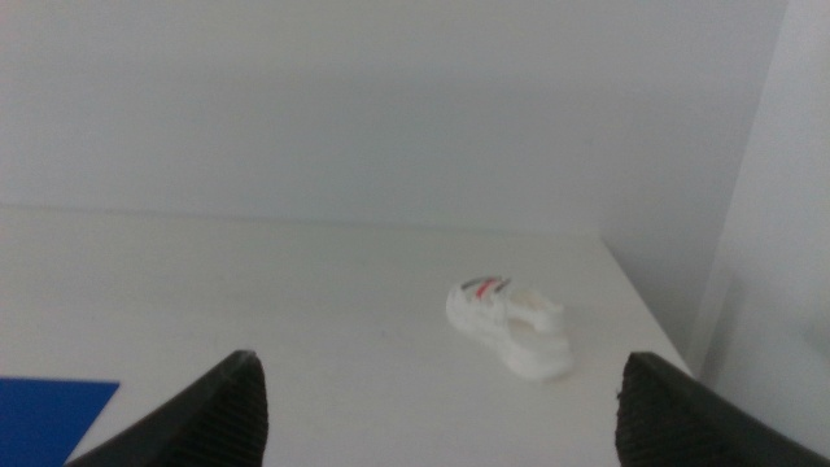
lateral delta fingertips to the shoe located at <510, 326>
A rough figure will do. Don't use digits.
right seven centimetres

How far should the end effector advance along its axis to be level with the shoe located at <510, 326>? A rough figure will do. Don't use digits.
twenty-nine centimetres

